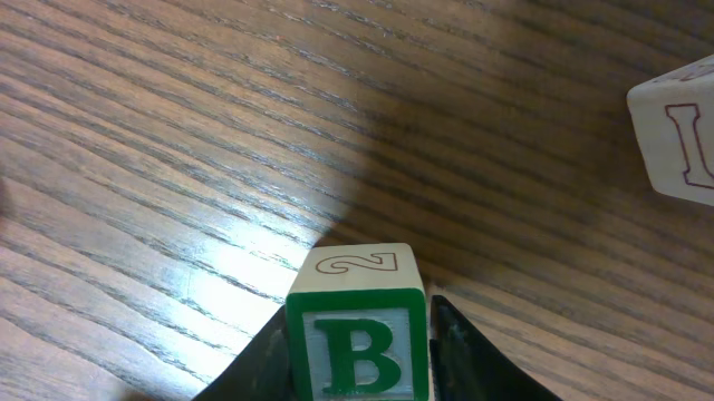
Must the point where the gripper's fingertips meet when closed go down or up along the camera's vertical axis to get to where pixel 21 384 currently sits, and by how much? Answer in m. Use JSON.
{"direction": "down", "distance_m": 0.029}

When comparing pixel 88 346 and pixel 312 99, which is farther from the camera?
pixel 88 346

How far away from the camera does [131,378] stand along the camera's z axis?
12.1 cm

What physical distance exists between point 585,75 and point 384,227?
67 mm

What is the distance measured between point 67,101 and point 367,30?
88 millimetres

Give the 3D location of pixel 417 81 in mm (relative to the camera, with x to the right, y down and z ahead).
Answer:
(17, -31, 96)

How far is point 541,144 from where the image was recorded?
0.320 feet

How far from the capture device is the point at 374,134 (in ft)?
0.328

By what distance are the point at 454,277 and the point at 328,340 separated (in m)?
0.046

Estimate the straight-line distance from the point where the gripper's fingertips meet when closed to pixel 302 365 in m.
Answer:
0.019

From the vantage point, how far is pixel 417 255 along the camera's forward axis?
0.347ft

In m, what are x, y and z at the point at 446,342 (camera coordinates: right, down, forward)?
(0.019, 0.029, 0.073)

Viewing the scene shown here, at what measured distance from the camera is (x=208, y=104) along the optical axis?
10.1 cm

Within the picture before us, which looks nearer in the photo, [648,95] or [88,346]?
[648,95]

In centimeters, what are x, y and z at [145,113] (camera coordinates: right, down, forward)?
(-5.9, -2.4, 10.2)

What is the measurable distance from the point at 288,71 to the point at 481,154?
0.188 feet

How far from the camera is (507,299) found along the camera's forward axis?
10.7 cm

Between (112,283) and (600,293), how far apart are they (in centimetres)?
14.9

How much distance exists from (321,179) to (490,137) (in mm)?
48

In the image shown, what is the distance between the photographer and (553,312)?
0.107 metres

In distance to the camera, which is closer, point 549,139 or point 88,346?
point 549,139

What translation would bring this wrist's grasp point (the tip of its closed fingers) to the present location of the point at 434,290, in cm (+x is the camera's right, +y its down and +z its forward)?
(2.4, -0.8, 1.3)

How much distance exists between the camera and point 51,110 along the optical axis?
0.341 ft

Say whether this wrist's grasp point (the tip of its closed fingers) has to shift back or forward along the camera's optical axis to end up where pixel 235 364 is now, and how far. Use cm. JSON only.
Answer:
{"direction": "back", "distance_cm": 3.0}

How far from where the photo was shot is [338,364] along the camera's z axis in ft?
0.260
